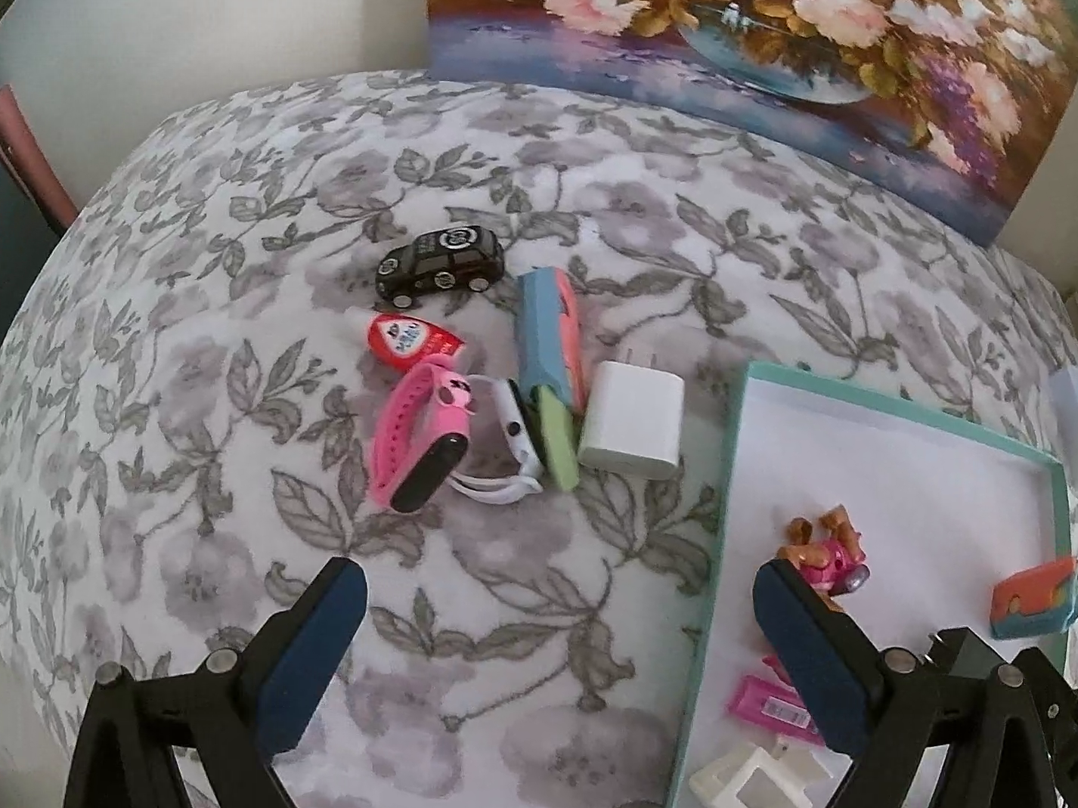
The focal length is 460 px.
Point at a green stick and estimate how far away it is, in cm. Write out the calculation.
Position in the image: (556, 433)
Edges: (547, 385), (570, 491)
Span in pixels = sqrt((570 - 547)^2 + (491 - 385)^2) = 108 px
True span ≈ 4.5 cm
Distance from the camera = focal length * true span / span in pixels = 460 * 4.5 / 108 = 19.2 cm
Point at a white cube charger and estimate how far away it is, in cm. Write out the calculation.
Position in the image: (633, 422)
Edges: (586, 411), (681, 430)
Span in pixels = sqrt((681 - 586)^2 + (430 - 411)^2) = 97 px
True span ≈ 4.1 cm
Distance from the camera = focal length * true span / span in pixels = 460 * 4.1 / 97 = 19.4 cm
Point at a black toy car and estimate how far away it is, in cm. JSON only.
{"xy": [442, 267], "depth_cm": 22.9}
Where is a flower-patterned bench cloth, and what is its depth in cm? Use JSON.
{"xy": [204, 380], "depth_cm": 22.3}
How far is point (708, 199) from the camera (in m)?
0.28
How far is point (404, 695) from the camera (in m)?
0.17
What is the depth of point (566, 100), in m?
0.33
